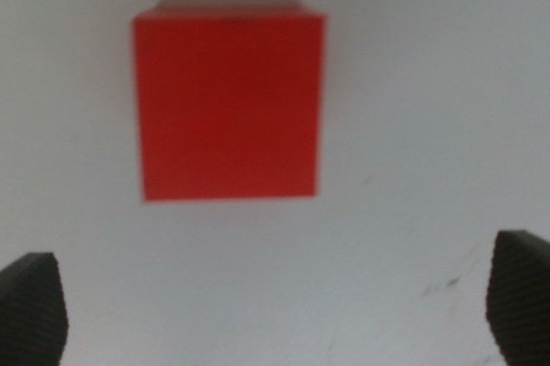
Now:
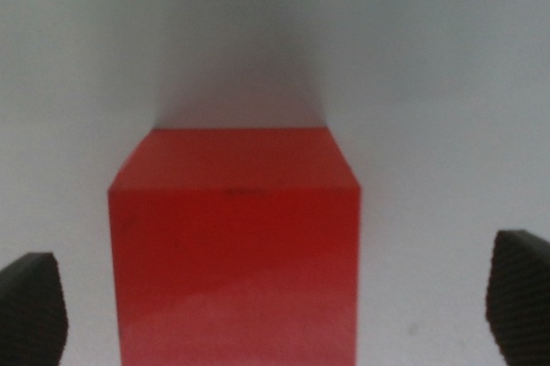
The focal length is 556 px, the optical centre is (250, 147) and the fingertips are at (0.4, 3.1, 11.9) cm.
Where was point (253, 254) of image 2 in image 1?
[241, 74]
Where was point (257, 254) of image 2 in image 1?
[244, 74]
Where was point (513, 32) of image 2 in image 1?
out of view
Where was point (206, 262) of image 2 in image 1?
[205, 79]
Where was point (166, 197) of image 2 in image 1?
[176, 25]
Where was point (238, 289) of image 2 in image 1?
[229, 109]
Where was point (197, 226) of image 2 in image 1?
[199, 50]
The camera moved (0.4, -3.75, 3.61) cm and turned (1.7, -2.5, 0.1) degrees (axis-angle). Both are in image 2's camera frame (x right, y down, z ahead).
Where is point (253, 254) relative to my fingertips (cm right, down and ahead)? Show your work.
Match in image 1: (241, 74)
Lens distortion: small
Without the rotation = (241, 74) rotated by (-1.7, 2.5, -0.1) degrees = (265, 91)
Disparity in y = 91 - 254 = -163 px
Pixels from centre = 91 - 147 = -56 px
Depth = (focal length · move down - pixels from centre · move ahead) / disparity = (556 · (-3.75) - (-56) · 3.61) / (-163) = (-2085 - (-202.16)) / (-163) = -1882.84 / (-163) = 11.6 cm
Right of the camera = (x - centre x) · depth / focal length = (253 - 250) · 11.6 / 556 = 0.1 cm
Down from the camera = (y - centre y) · depth / focal length = (254 - 147) · 11.6 / 556 = 2.2 cm
Offset = (right, down, depth) - fingertips = (0.1, 2.2, 11.6) - (0.4, 3.1, 11.9) = (-0.3, -0.9, -0.3) cm
Between the fingers? maybe
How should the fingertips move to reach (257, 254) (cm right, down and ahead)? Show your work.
Match in image 1: (244, 74)
Lens distortion: small
Without the rotation = (244, 74) rotated by (-1.7, 2.5, -0.1) degrees = (268, 91)
Disparity in y = 91 - 254 = -163 px
Pixels from centre = 91 - 147 = -56 px
Depth = (focal length · move down - pixels from centre · move ahead) / disparity = (556 · (-3.75) - (-56) · 3.61) / (-163) = (-2085 - (-202.16)) / (-163) = -1882.84 / (-163) = 11.6 cm
Right of the camera = (x - centre x) · depth / focal length = (257 - 250) · 11.6 / 556 = 0.1 cm
Down from the camera = (y - centre y) · depth / focal length = (254 - 147) · 11.6 / 556 = 2.2 cm
Offset = (right, down, depth) - fingertips = (0.1, 2.2, 11.6) - (0.4, 3.1, 11.9) = (-0.3, -0.9, -0.3) cm
Between the fingers? maybe
